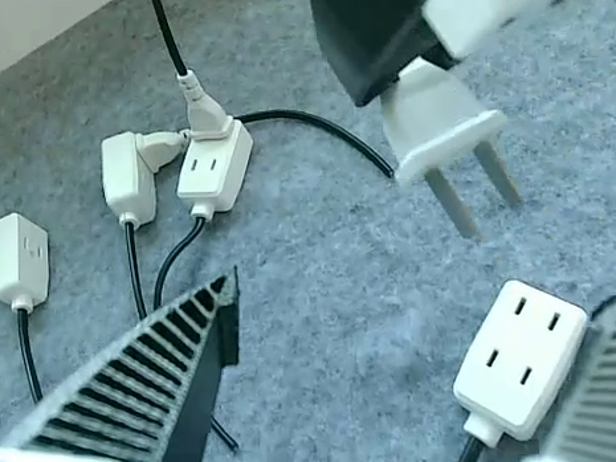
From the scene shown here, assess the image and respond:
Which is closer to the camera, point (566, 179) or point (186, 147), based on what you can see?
point (566, 179)

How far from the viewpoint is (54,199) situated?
36.8 cm

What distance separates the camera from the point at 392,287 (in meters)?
0.266

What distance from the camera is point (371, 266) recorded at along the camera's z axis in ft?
0.899

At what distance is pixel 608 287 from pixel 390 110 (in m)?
0.153

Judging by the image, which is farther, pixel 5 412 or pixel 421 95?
pixel 5 412

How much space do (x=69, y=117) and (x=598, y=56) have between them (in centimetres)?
32.1

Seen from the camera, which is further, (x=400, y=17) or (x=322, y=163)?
(x=322, y=163)

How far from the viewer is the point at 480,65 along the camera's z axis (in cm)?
30.6

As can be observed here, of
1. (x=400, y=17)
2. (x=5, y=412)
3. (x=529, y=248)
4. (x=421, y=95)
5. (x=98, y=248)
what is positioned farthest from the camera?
(x=98, y=248)

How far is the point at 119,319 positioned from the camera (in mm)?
306

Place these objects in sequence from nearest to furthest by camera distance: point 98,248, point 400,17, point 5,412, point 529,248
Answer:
point 400,17
point 529,248
point 5,412
point 98,248

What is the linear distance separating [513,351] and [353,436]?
0.231 ft

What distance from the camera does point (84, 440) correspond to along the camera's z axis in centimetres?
8.2

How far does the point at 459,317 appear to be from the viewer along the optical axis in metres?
0.251

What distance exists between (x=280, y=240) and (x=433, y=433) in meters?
0.113

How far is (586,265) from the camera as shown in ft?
0.803

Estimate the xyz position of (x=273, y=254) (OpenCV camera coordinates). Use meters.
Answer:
(-0.017, 0.012, 0.294)

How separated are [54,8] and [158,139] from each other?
0.199 m

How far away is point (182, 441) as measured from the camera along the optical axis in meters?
0.092

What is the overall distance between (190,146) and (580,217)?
7.54 inches

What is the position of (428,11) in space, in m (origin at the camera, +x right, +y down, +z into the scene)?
(0.019, -0.035, 0.095)

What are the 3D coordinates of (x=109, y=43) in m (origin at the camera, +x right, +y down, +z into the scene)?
(-0.147, -0.139, 0.428)
